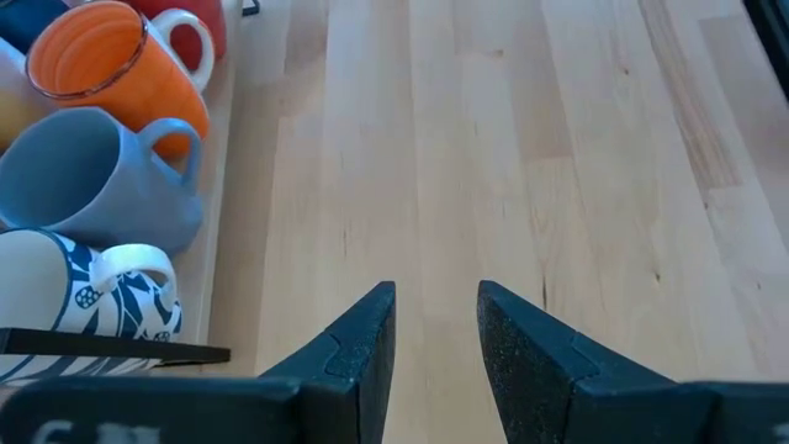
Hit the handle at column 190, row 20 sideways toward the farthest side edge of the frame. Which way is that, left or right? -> Right
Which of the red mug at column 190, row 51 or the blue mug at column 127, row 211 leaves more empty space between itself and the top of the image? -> The blue mug
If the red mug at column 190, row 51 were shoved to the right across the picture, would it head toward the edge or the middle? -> The middle
